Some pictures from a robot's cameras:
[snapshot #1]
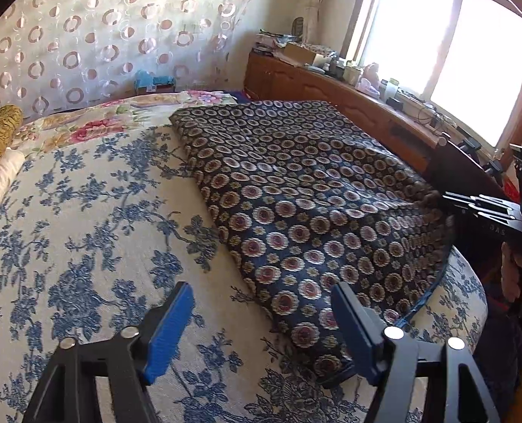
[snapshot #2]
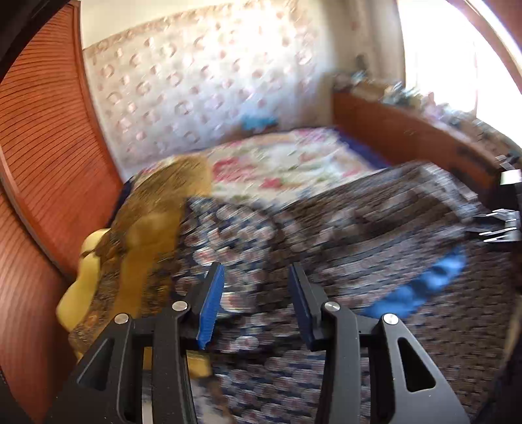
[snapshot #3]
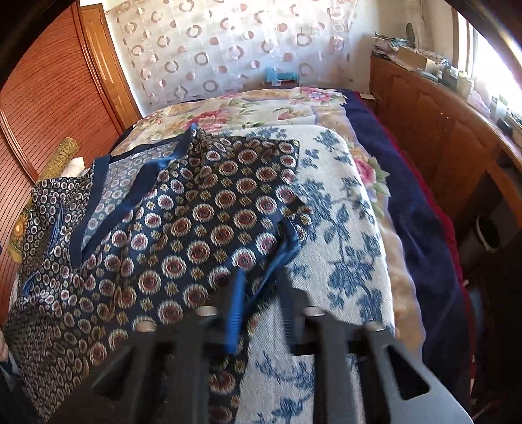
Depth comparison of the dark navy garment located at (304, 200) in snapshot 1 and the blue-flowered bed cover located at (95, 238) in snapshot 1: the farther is the dark navy garment.
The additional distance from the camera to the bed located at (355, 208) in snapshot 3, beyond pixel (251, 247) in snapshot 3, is 1.3in.
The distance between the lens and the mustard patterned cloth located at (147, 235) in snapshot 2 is 8.1in.
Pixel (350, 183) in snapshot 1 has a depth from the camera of 9.8in.
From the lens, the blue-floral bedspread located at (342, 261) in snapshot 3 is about 5.9in away.
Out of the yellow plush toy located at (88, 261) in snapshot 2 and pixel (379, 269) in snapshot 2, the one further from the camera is the yellow plush toy located at (88, 261) in snapshot 2.
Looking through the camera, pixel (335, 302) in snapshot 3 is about 5.2in away.
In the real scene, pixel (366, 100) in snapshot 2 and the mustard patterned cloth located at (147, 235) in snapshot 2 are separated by 74.2in, point to point.
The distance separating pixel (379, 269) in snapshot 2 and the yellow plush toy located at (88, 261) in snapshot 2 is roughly 20.0in.
